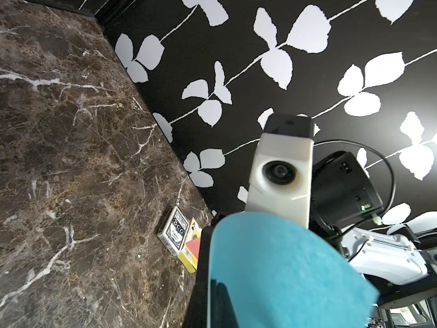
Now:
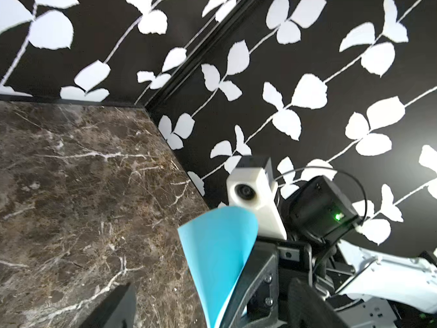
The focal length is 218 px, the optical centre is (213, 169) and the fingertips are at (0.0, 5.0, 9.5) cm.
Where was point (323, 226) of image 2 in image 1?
[341, 213]
